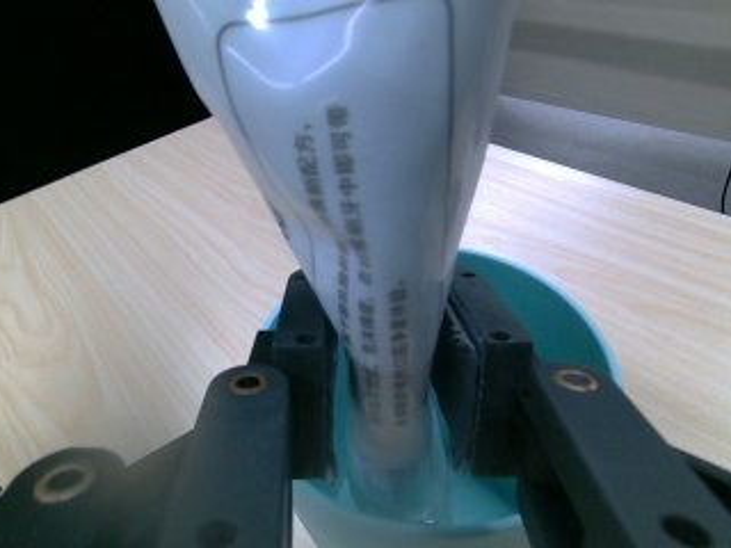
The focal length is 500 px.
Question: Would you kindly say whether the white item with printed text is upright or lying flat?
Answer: The white item is upright.

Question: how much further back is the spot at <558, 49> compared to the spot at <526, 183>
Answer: 1.025 meters.

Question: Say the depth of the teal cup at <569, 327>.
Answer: 0.133 meters.

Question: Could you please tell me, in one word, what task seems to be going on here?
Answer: Placing

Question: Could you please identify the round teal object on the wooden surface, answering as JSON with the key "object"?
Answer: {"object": "cup"}

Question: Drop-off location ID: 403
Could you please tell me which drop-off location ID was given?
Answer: The drop-off location ID is 403.

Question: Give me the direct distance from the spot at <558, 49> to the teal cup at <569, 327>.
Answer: 1.488 meters.

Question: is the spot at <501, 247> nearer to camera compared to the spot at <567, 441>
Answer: No.

